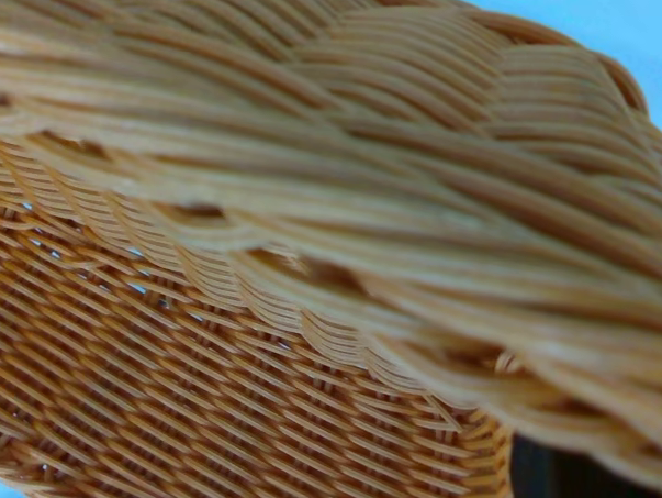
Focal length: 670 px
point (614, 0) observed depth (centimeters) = 29.7
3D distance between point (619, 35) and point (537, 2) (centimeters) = 5.0
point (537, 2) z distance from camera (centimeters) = 33.4
